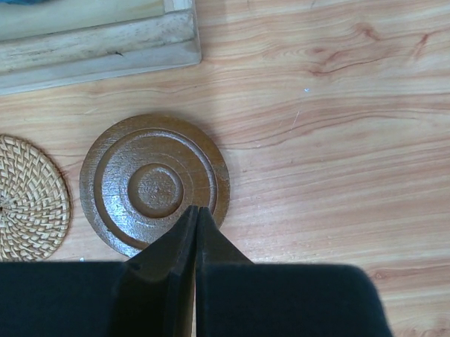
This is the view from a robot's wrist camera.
Prompt: left/right distance from the fingertips to the tan woven coaster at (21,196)
Response: left by 5.4 inches

